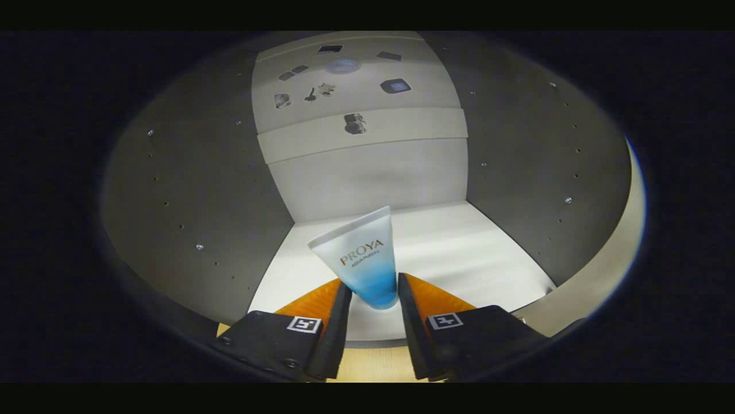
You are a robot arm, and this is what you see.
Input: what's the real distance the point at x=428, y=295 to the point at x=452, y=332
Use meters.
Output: 0.051 meters
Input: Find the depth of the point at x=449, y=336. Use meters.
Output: 0.054 meters
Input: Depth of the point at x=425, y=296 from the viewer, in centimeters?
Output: 10.6 centimeters
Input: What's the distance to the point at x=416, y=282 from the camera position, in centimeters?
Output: 13.0 centimeters
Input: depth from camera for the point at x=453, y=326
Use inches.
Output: 2.4 inches
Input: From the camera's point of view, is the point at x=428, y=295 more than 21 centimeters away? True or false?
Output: false
